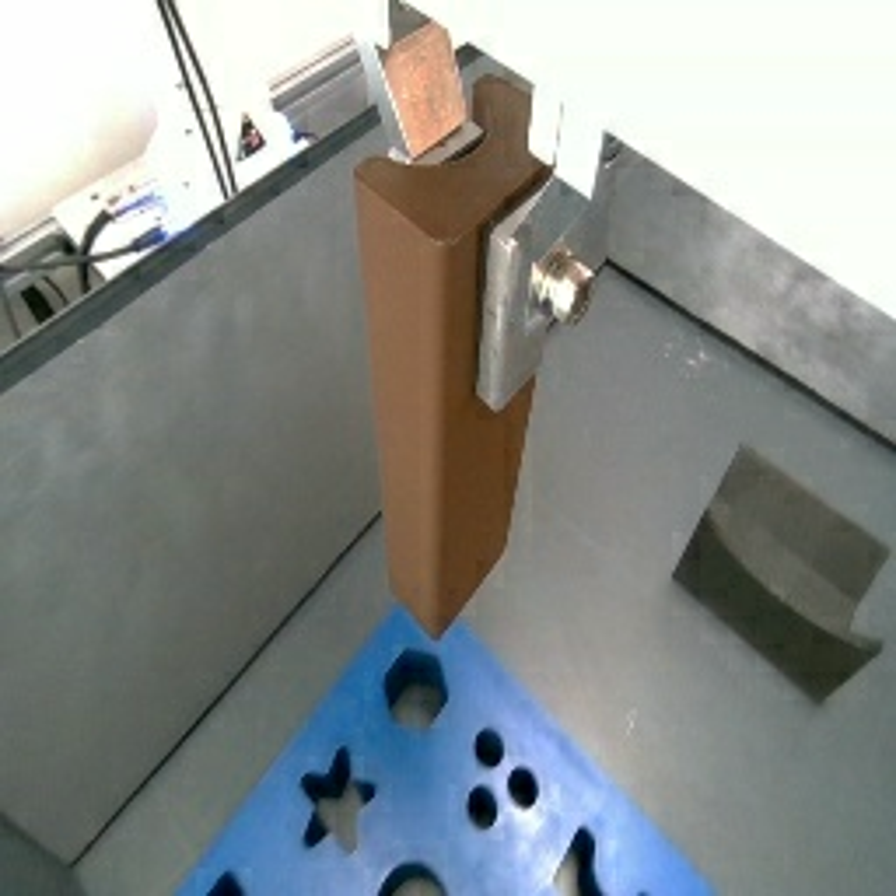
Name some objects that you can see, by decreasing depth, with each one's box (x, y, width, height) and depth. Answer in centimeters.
- gray curved block: [676, 448, 213, 252]; 44.9 cm
- blue board with holes: [178, 609, 536, 287]; 33.5 cm

